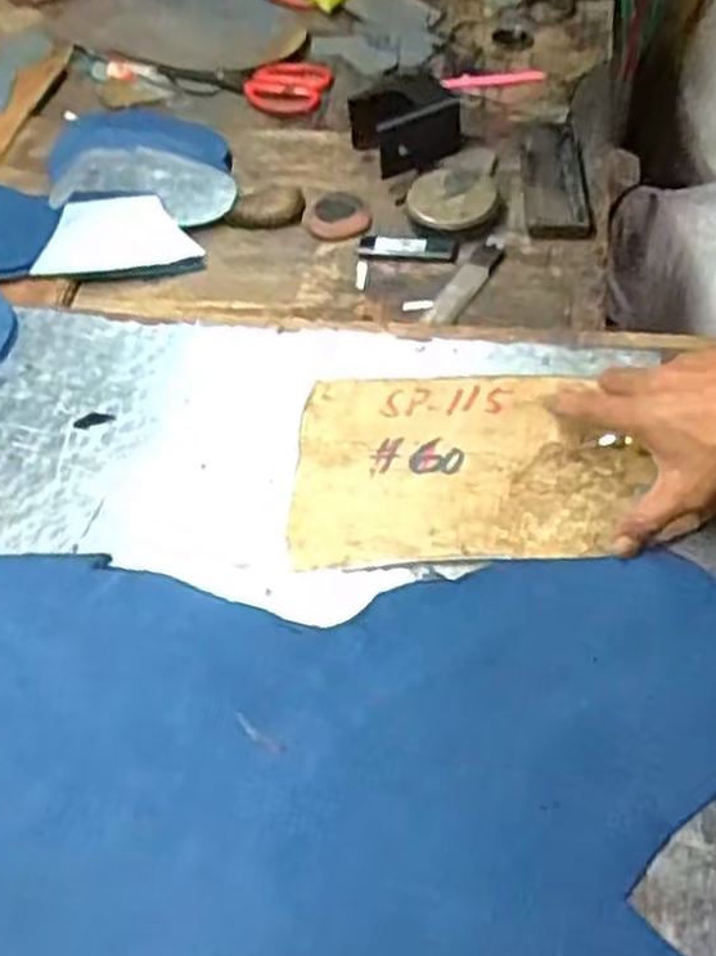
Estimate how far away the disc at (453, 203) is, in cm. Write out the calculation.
Opposite edges: (405, 203), (501, 203)
Actual size ≈ 8.2 cm
Apparent size = 501 - 405 = 96 px
Focal length ≈ 940 px
Distance = focal length · actual size / apparent size = 940 · 8.2 / 96 = 80.3 cm
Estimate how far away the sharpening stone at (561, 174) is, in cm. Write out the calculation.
Opposite edges: (547, 123), (562, 239)
Actual size ≈ 10.4 cm
Apparent size = √((562 - 547)² + (239 - 123)²) = 117 px
Distance = focal length · actual size / apparent size = 940 · 10.4 / 117 = 83.6 cm
